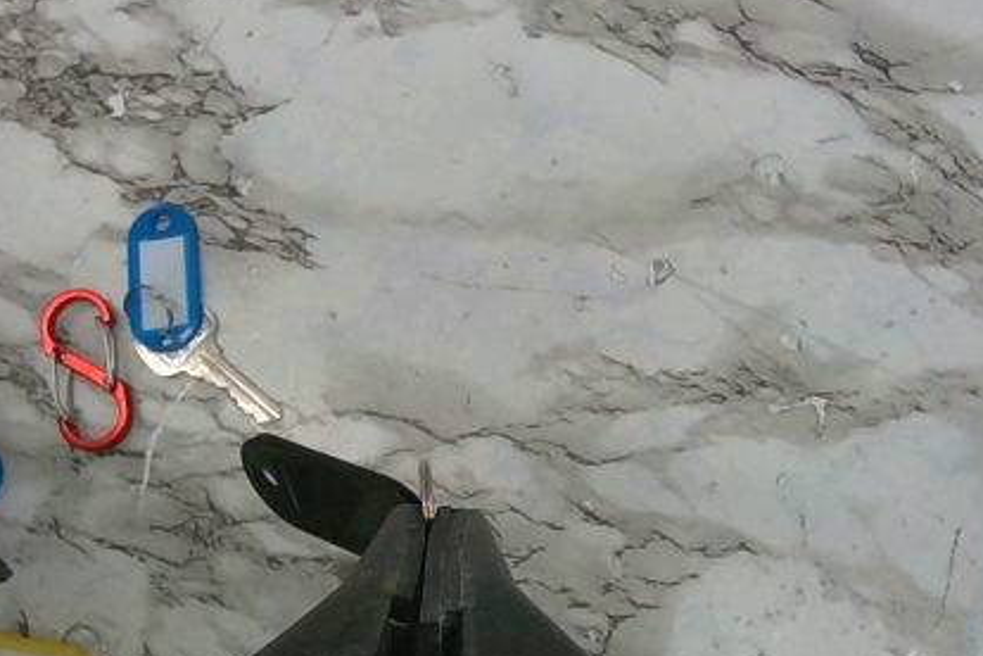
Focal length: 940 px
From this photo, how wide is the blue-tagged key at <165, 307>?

Approximately 0.023 meters

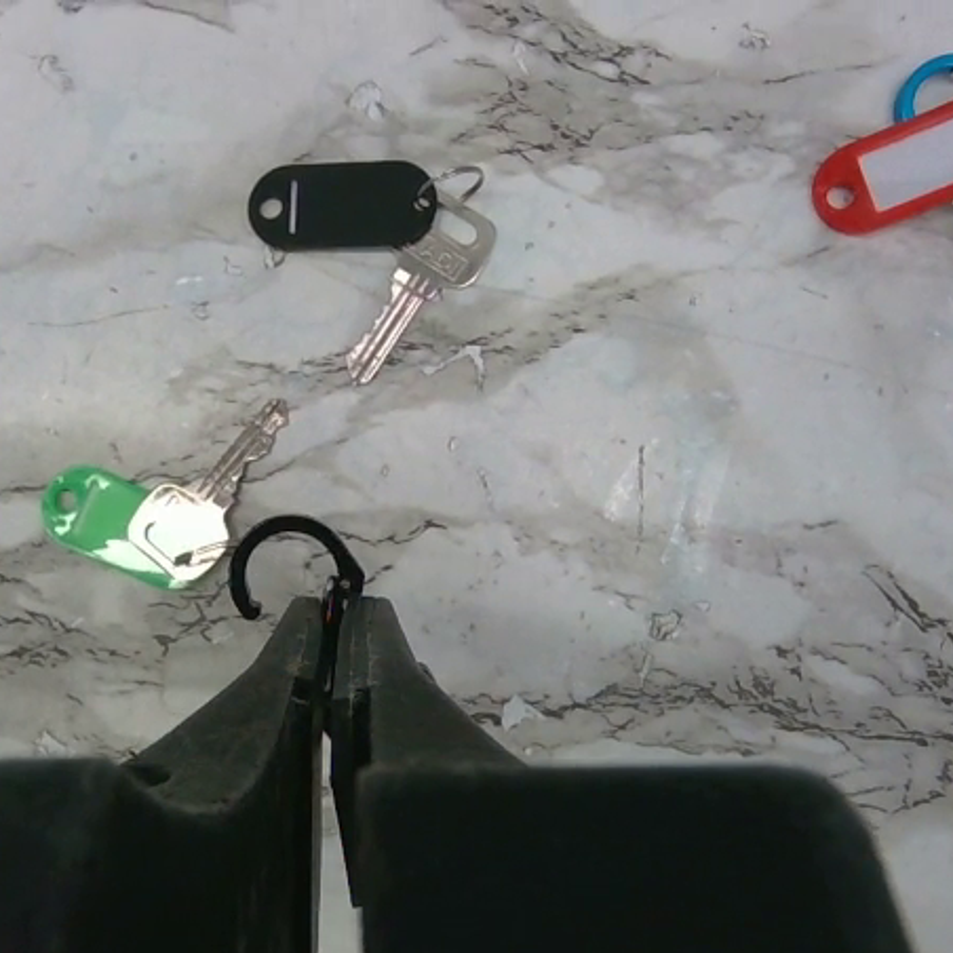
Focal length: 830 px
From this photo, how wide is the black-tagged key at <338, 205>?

Approximately 0.022 meters

